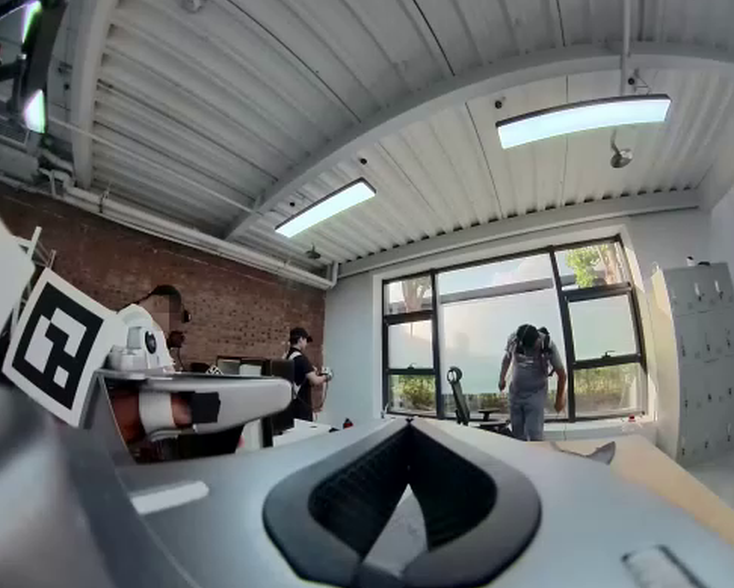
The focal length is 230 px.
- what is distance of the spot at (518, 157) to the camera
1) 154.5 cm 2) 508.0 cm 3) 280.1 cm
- 1
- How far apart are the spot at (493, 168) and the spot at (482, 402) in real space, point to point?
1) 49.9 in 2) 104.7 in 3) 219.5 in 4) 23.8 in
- 2
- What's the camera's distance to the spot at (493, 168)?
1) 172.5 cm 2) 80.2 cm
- 1
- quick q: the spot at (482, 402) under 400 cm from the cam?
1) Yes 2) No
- 1
